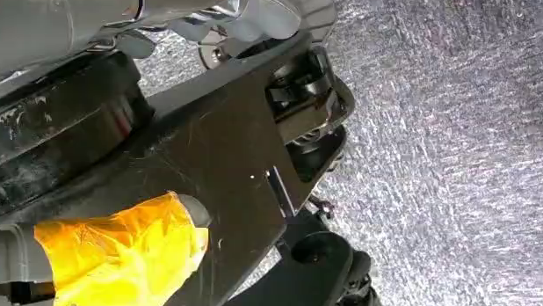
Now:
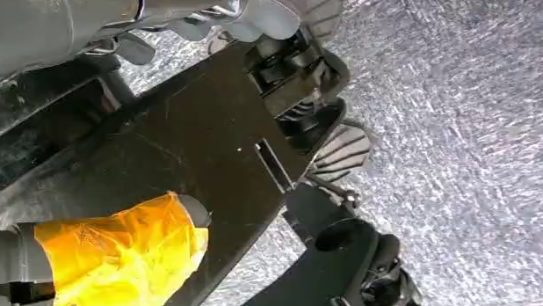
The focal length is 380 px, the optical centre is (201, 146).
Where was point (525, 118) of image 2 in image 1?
[486, 145]
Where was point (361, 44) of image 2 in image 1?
[349, 55]
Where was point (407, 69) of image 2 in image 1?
[388, 85]
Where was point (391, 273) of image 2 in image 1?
[361, 290]
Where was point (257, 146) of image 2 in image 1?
[267, 173]
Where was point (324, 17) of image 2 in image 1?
[319, 23]
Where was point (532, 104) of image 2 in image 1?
[493, 133]
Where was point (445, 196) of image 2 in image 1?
[403, 208]
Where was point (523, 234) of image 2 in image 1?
[465, 249]
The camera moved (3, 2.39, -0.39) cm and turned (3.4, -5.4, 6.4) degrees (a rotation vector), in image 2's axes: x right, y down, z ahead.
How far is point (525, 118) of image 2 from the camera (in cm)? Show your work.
Match in image 1: (486, 145)
Lens distortion: small
Corrected for the turn = (486, 145) rotated by (-3.4, 5.4, -6.4) degrees = (545, 132)
Shift in x = 545 - 525 = 20 px
Pixels from centre = 545 - 201 = 344 px
Depth = (focal length * move right - pixels from centre * move ahead) / shift = (380 * 3 - 344 * (-0.39)) / 20 = (1140 - (-134.16)) / 20 = 1274.16 / 20 = 63.7 cm
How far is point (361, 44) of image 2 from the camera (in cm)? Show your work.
Match in image 1: (349, 55)
Lens distortion: small
Corrected for the turn = (349, 55) rotated by (-3.4, 5.4, -6.4) degrees = (379, 57)
Shift in x = 379 - 361 = 18 px
Pixels from centre = 379 - 201 = 178 px
Depth = (focal length * move right - pixels from centre * move ahead) / shift = (380 * 3 - 178 * (-0.39)) / 18 = (1140 - (-69.42)) / 18 = 1209.42 / 18 = 67.2 cm
